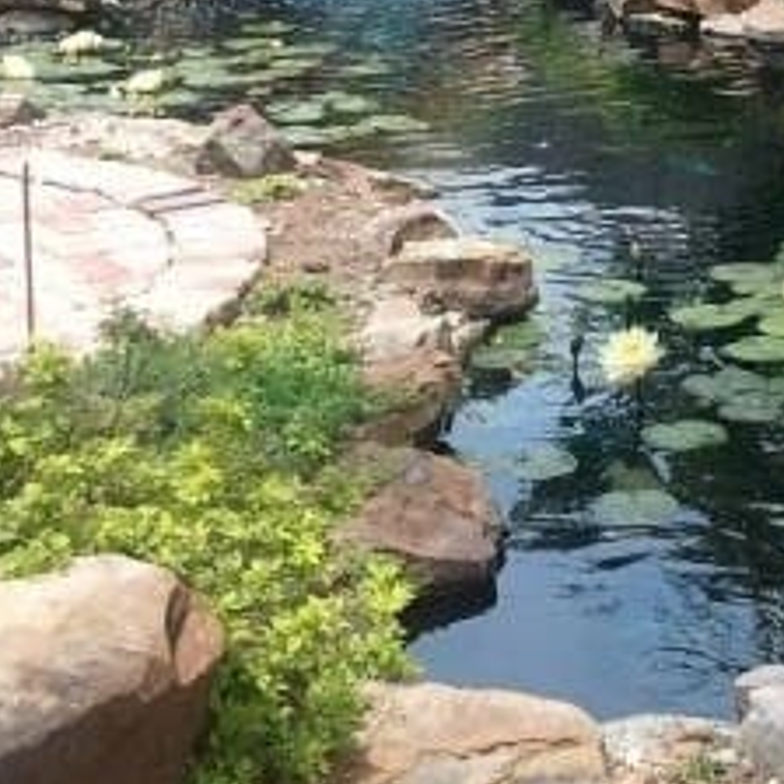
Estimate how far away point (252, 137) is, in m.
6.70
